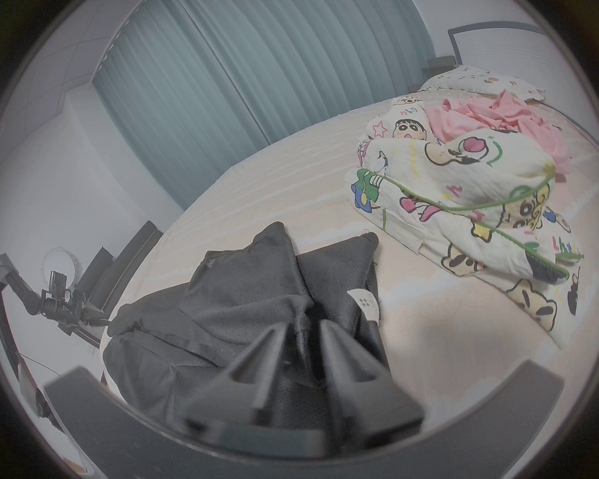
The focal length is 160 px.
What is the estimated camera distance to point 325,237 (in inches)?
6.64

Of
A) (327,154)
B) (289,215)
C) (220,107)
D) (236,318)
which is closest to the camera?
(236,318)

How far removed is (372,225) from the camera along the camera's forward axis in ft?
0.48

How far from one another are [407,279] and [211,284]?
0.22m

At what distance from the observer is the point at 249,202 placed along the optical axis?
1.145 ft

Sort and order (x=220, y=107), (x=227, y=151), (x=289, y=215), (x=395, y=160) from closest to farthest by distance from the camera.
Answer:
(x=395, y=160) → (x=289, y=215) → (x=220, y=107) → (x=227, y=151)

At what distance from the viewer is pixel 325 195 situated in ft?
0.74

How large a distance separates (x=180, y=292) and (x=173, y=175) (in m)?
2.21

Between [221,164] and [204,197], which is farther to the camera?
[221,164]

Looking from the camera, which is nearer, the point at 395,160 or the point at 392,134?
the point at 395,160

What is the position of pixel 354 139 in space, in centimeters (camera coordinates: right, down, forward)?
(14.1, -25.3, 35.7)

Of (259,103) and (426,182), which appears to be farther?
(259,103)

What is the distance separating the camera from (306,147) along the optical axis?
502 mm

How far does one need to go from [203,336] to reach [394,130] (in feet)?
1.05

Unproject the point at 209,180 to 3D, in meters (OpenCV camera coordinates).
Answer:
(-1.066, -0.705, 1.713)

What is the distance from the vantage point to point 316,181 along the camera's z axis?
27.3 centimetres

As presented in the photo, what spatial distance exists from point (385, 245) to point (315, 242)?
0.07 m

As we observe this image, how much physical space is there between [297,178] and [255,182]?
18.7cm

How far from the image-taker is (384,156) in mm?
134

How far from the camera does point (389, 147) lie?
4.98 inches

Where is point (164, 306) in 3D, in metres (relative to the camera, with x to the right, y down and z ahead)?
(-0.232, 0.114, 0.216)

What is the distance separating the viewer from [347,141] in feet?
1.20

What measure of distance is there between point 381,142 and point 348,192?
0.215 feet
